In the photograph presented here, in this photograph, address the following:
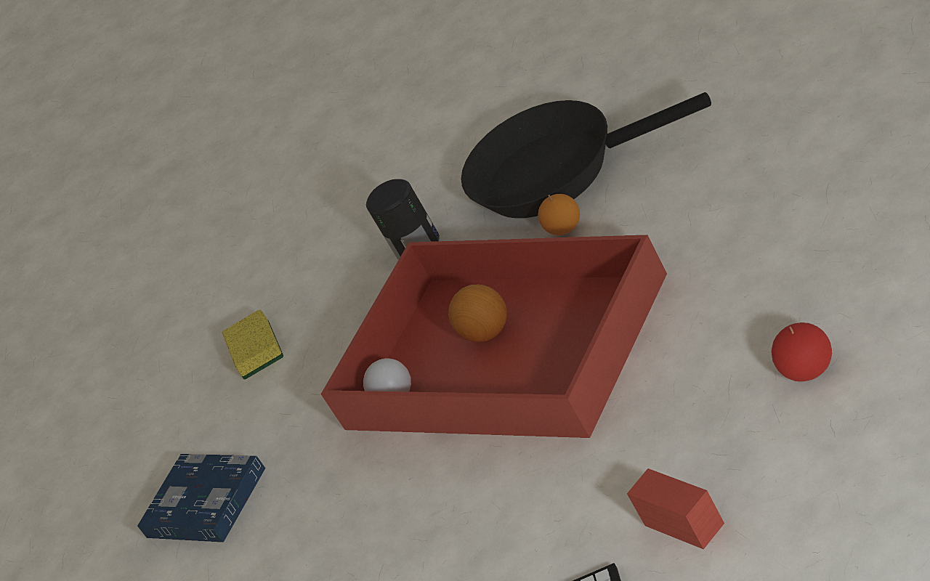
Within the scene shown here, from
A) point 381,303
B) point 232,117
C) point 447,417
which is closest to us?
point 447,417

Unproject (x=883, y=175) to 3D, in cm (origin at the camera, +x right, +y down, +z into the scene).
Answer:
(56.8, -15.6, 279.1)

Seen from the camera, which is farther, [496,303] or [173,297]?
[173,297]

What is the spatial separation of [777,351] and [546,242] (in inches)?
17.98

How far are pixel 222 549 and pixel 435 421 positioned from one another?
1.122 feet

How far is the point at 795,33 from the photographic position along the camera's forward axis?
122.80 inches

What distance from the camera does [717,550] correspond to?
2.424 metres

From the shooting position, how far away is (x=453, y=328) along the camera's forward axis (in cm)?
294.4

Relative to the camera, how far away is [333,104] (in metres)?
3.547

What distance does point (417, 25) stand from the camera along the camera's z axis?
362.5cm

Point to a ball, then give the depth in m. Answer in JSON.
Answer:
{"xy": [386, 376], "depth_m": 2.831}

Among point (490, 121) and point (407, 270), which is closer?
point (407, 270)

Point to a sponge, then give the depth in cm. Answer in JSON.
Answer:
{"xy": [252, 344], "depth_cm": 308.1}

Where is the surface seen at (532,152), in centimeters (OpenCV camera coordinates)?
(10.5, -21.4, 317.9)

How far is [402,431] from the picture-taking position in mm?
2826

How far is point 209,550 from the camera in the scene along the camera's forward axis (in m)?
2.820

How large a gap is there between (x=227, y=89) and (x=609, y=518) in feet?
4.922

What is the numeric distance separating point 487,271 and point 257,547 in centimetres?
52.7

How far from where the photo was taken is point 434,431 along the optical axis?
2796 millimetres
